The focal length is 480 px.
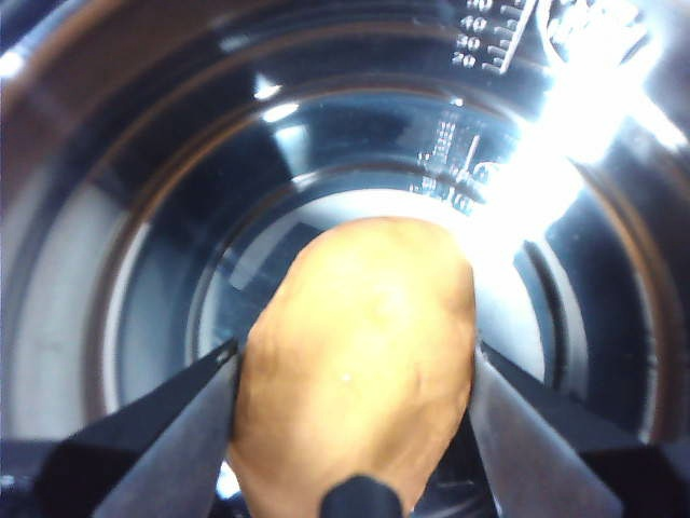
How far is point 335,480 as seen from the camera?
9.7cm

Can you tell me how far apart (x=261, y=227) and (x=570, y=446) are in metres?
0.13

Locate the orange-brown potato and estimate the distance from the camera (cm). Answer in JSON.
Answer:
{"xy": [356, 325], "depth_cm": 10.8}

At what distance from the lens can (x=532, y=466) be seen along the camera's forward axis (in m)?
0.10

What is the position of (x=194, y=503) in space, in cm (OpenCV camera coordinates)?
(-3.3, 5.0, 10.0)

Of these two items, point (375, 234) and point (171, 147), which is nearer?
point (375, 234)

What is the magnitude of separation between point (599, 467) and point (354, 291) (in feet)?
0.19

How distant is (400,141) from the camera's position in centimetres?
17.3

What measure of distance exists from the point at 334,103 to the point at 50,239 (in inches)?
3.57

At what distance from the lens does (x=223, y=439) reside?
0.11 m

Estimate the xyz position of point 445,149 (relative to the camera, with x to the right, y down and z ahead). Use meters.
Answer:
(0.032, -0.038, 0.170)

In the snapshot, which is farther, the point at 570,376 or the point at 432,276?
the point at 570,376

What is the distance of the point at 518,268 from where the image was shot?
185 millimetres

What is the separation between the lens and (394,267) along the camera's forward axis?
11.4 centimetres

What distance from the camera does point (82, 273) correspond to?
0.448 ft

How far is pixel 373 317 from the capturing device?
0.354 feet

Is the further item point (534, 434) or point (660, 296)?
point (660, 296)

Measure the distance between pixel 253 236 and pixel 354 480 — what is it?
0.356 ft
